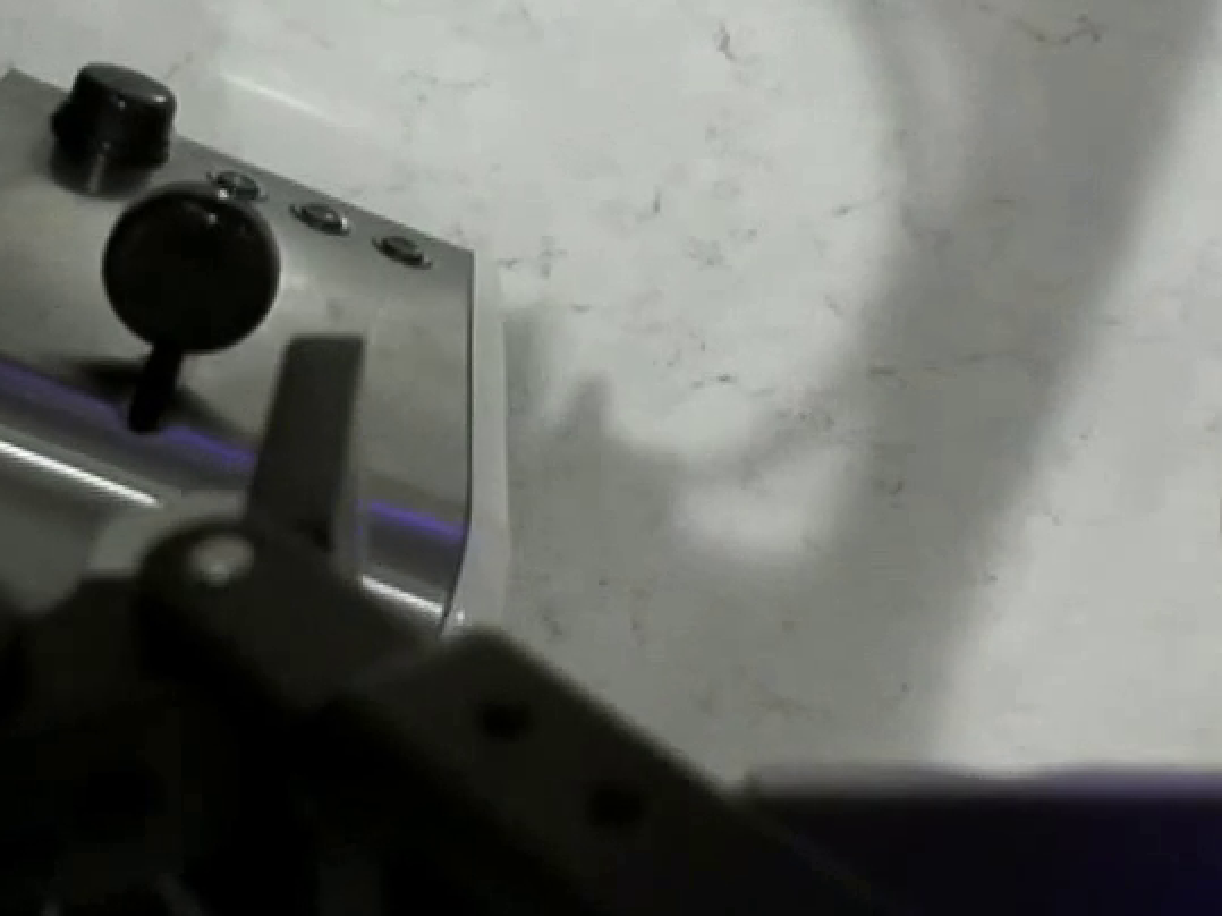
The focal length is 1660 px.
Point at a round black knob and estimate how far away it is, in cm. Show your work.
Position in the image: (193, 255)
Opposite edges: (103, 268), (279, 268)
Size in the image = 279 - 103 = 176 px
Actual size ~ 3.2 cm
Distance = focal length * actual size / size in the image = 1660 * 3.2 / 176 = 30.2 cm
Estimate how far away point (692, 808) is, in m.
0.086
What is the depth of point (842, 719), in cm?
52.9
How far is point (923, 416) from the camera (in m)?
0.490
